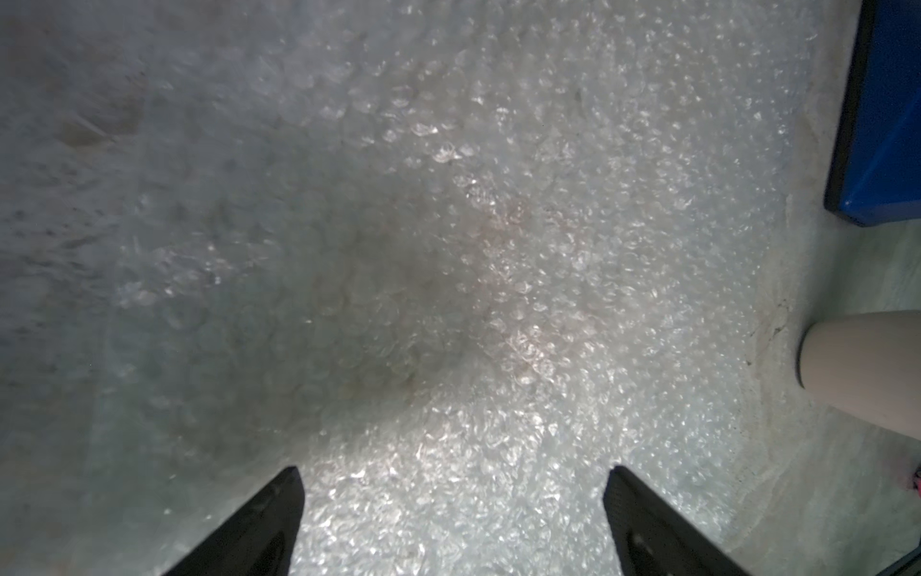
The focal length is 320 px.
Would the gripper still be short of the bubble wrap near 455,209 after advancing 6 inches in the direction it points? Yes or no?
No.
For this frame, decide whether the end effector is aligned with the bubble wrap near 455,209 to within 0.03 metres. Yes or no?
No.
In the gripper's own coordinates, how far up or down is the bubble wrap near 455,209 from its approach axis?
Up: 2.3 inches.
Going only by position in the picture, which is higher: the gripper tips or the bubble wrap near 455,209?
The bubble wrap near 455,209.
